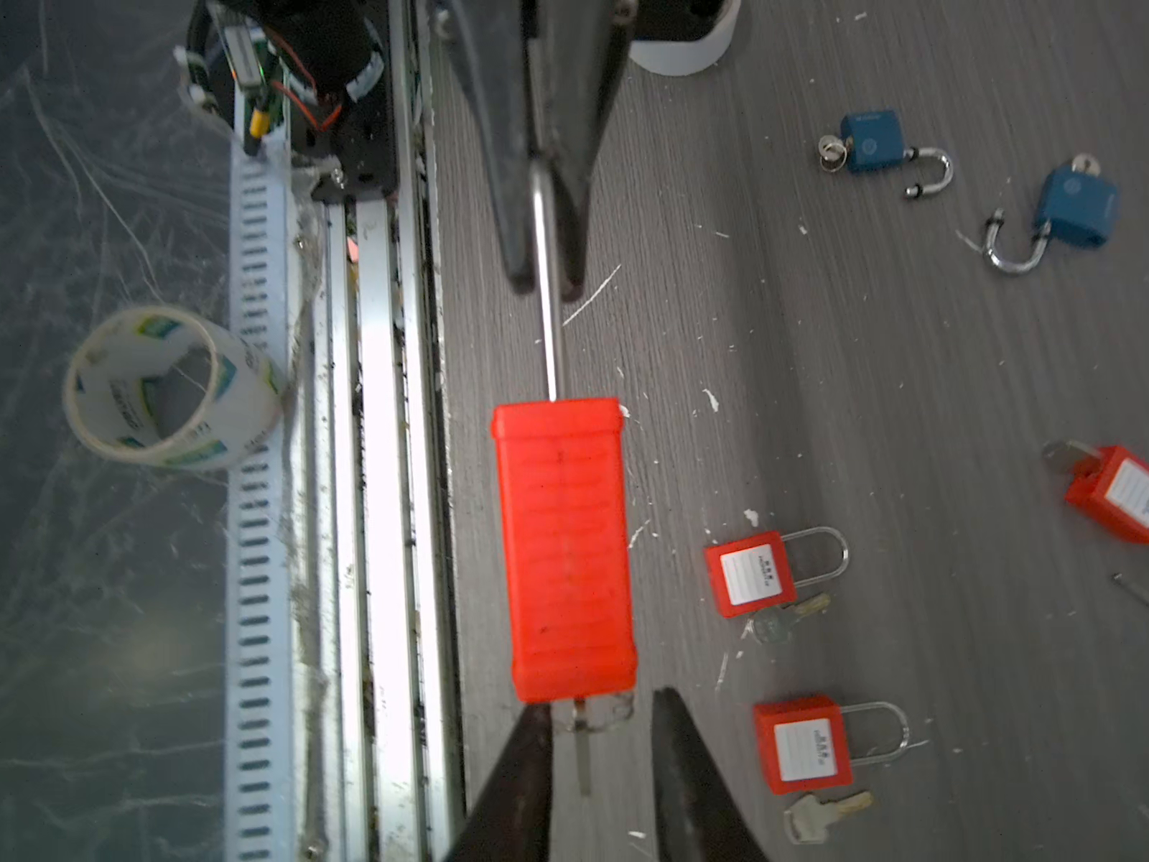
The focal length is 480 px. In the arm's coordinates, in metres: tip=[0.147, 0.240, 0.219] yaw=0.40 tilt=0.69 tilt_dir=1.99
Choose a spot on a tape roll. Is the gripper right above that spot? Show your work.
Tape roll: at (171, 388)
Going straight down, the gripper lands at: (607, 600)
Gap right in the image ≈ -0.286 m
Gap up in the image ≈ 0.125 m
Image right, in the arm's axes = (cos(yaw), sin(yaw)) = (cos(0.40), sin(0.40)) = (0.921, 0.389)
Image up, in the arm's axes = (-sin(yaw), cos(yaw)) = (-0.389, 0.921)
Move = gap right × image right + gap up × image up = -0.286 × (0.921, 0.389) + 0.125 × (-0.389, 0.921) = (-0.312, 0.004) m
New position = tip + move = (0.147, 0.240) + (-0.312, 0.004) = (-0.165, 0.244) m
Distance to move = √((-0.312)² + 0.004²) = 0.312 m
Lined up (within 0.02 m)? 0.312 ≥ 0.02, so no
